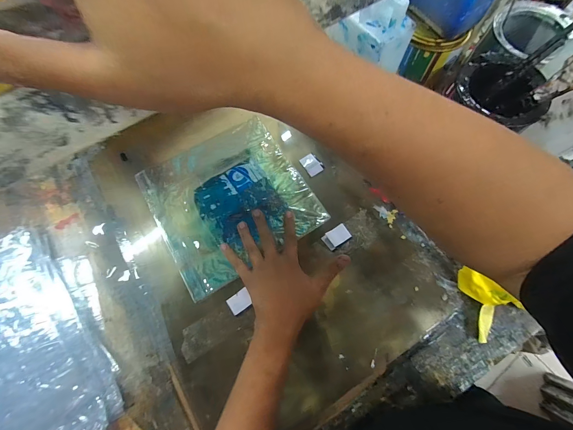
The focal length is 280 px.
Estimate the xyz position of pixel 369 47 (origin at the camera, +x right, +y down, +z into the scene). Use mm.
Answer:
(101, -204, 337)

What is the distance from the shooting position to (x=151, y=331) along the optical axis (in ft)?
1.36

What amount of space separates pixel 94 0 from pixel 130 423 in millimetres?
472

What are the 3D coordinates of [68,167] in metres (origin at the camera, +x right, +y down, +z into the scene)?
(-0.392, -0.084, 0.499)

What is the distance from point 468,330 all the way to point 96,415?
20.73 inches

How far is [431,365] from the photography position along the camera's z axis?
39.2 cm

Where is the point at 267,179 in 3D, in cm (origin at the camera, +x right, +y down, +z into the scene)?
(-3.4, -6.2, 48.7)

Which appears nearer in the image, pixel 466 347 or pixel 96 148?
pixel 466 347

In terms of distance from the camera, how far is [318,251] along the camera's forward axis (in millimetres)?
443

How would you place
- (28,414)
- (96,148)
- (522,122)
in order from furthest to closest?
(96,148), (28,414), (522,122)

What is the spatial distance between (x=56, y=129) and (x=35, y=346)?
0.41 m

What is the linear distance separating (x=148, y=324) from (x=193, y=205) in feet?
0.64

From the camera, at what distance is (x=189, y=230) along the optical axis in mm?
457

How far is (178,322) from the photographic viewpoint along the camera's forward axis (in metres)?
0.42

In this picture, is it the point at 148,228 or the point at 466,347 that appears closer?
the point at 466,347

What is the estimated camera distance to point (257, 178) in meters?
0.49

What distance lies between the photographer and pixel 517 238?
6.93 inches

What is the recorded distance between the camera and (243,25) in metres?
0.12

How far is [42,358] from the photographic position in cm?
38.4

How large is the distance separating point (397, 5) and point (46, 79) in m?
0.34

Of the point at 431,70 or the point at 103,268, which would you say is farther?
the point at 103,268

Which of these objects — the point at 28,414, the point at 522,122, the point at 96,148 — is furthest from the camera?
the point at 96,148

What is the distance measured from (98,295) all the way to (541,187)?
53.6 centimetres
